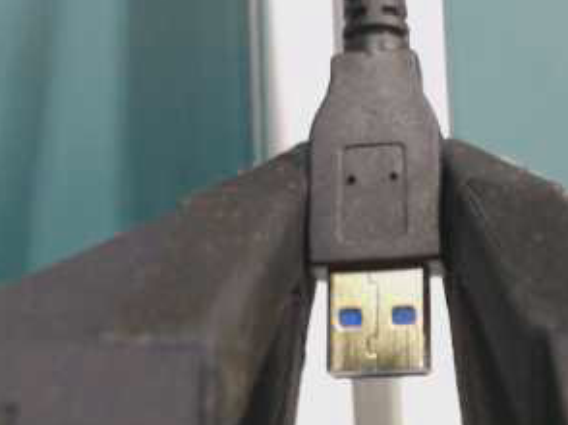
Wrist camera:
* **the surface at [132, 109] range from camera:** 217 mm.
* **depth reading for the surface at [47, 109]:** 214 mm.
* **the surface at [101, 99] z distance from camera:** 216 mm.
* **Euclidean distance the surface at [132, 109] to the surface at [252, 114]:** 22 mm.
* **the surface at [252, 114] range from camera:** 211 mm.
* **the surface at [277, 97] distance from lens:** 193 mm.
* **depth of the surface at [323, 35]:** 194 mm.
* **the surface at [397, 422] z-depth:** 190 mm.
